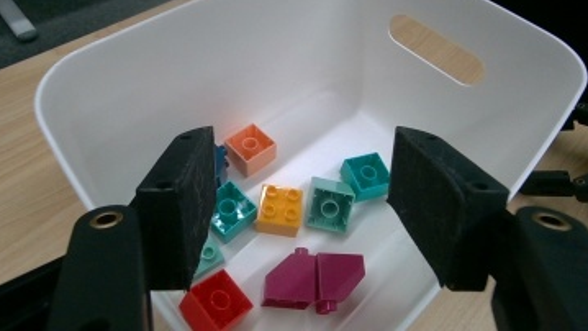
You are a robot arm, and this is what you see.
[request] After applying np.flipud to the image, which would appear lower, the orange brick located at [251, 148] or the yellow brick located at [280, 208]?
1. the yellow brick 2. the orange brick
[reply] 2.
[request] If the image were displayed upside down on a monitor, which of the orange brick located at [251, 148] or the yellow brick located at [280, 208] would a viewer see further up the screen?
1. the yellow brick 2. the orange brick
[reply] 1.
